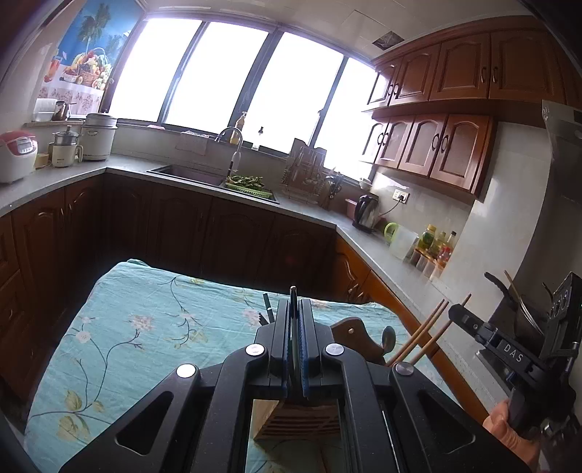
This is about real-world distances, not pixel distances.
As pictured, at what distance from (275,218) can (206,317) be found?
871mm

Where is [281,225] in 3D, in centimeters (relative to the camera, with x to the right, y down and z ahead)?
(-7.4, -12.6, 121.2)

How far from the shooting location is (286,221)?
1.204 meters

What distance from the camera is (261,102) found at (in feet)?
5.003

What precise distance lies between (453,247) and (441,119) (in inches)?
28.10

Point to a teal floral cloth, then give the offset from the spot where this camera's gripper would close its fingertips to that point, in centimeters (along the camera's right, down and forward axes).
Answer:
[145, 327], offset (-23.9, 9.1, 15.4)

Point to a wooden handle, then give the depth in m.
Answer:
(349, 334), 0.199 m

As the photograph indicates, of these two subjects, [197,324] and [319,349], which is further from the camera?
[197,324]

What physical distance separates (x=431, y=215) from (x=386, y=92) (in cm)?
94.0

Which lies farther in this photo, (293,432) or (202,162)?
(202,162)

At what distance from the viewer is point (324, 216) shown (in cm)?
136.4

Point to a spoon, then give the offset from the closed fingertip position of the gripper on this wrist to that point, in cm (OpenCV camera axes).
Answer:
(387, 336), offset (10.9, 6.8, 10.2)

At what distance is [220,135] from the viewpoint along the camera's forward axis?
1.391 meters

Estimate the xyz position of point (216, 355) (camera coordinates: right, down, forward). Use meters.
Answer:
(-0.120, 0.164, 0.303)

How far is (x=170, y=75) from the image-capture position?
48.52 inches

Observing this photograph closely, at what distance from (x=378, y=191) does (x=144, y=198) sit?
1.799 meters

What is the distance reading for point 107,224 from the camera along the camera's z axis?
0.977m

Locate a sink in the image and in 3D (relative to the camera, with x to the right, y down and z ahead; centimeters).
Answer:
(189, 173), at (-73.5, -53.1, 137.8)

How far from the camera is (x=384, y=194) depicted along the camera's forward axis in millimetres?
1771

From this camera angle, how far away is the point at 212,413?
49mm

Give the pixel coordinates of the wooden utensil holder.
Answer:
(298, 418)

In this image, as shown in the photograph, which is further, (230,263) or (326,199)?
(326,199)
